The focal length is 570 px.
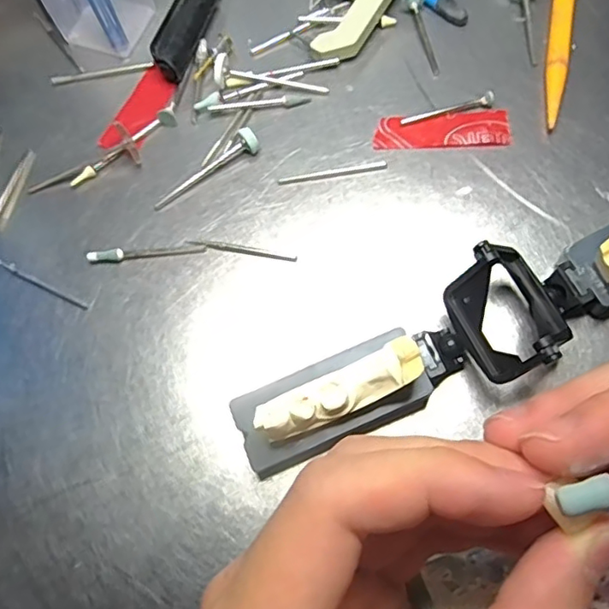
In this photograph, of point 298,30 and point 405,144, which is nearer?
point 405,144

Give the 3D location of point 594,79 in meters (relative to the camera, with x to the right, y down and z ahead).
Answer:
(0.124, -0.097, 0.238)

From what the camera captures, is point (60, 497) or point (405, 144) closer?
point (60, 497)

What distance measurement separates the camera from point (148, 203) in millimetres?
233

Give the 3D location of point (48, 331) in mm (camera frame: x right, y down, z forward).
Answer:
(-92, 10, 216)

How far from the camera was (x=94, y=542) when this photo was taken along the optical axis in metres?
0.189

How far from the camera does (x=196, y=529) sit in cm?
18.8

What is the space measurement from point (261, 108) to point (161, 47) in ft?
0.161

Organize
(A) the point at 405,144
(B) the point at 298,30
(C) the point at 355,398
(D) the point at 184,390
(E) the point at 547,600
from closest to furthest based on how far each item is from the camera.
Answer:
(E) the point at 547,600 → (C) the point at 355,398 → (D) the point at 184,390 → (A) the point at 405,144 → (B) the point at 298,30

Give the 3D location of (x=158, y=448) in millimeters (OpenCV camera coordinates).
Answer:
(-49, 49, 198)

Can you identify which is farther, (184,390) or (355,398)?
(184,390)

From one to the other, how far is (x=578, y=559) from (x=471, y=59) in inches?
8.23

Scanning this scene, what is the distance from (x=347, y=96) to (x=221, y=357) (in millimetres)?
124

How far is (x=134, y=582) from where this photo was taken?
18.4 centimetres

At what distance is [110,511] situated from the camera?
0.192 meters

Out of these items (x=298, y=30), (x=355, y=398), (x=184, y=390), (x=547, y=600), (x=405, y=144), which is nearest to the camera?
(x=547, y=600)

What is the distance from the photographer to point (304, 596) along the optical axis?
10.9 cm

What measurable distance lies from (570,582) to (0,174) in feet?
0.811

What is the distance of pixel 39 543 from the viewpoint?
190 mm

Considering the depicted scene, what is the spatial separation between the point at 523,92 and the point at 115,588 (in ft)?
0.788

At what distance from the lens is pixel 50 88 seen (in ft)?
0.847

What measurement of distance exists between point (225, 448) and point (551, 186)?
0.520 ft

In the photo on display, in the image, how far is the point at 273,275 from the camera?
216 mm
